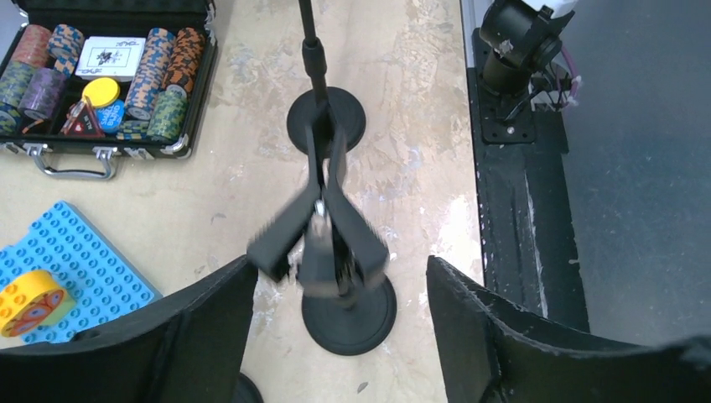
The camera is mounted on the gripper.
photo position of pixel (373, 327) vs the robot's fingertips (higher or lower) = Lower.
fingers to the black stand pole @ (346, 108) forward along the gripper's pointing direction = 0.35 metres.
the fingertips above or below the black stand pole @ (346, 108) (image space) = Below.
